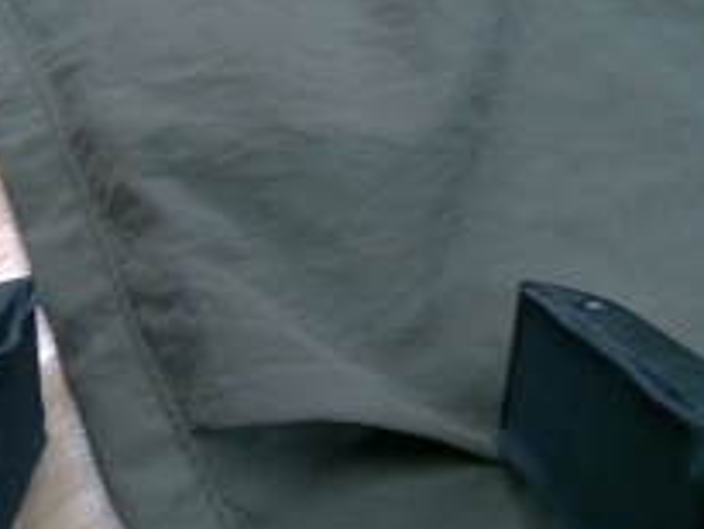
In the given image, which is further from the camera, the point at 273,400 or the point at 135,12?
the point at 135,12

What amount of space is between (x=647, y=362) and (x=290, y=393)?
38mm

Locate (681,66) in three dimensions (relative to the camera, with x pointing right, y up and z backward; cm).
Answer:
(5.5, 3.3, -14.0)

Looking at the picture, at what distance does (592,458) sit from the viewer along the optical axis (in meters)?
0.08

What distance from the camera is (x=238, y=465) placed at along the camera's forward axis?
8.9 cm

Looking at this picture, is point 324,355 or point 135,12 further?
point 135,12

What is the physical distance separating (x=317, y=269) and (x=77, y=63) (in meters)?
0.05

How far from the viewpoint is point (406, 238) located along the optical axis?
10.6cm

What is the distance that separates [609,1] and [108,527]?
0.408 feet

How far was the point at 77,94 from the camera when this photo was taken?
4.21 inches

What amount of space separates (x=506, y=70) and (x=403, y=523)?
78 mm

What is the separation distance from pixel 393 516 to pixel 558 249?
4.6 centimetres

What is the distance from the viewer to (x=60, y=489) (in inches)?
3.42

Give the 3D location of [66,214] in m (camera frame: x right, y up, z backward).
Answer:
(-0.040, 0.007, -0.099)

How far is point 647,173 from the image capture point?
0.12m

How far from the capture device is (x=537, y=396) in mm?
92

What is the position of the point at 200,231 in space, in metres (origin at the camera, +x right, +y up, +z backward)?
(-0.020, 0.004, -0.098)

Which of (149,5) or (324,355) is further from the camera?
(149,5)

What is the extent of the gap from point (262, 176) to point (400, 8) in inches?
1.85

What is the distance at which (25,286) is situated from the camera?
0.289ft

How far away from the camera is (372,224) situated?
105 mm
